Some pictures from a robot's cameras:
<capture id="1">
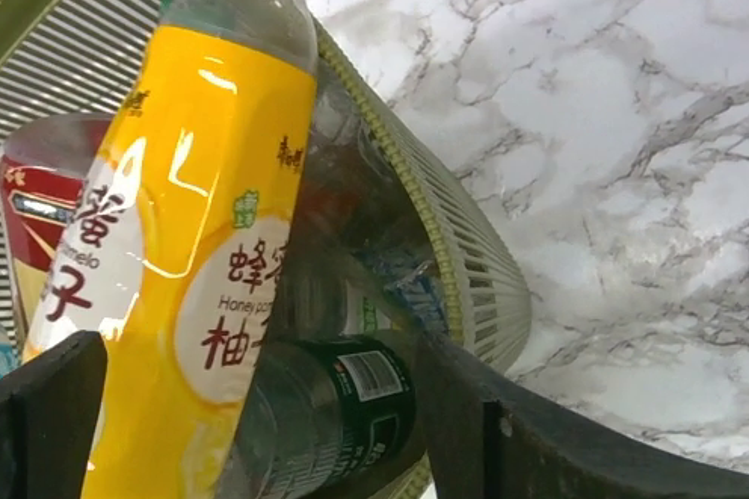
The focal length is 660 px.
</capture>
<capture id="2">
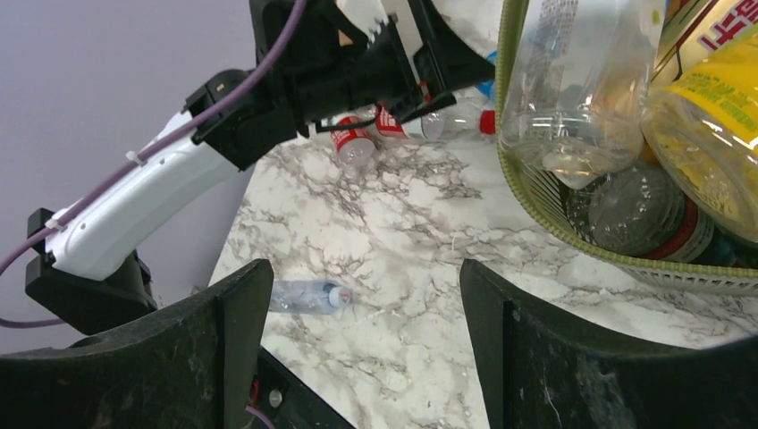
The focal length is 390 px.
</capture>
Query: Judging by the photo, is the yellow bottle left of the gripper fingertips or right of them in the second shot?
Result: right
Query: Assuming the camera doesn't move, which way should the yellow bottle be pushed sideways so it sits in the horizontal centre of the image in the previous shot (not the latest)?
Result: right
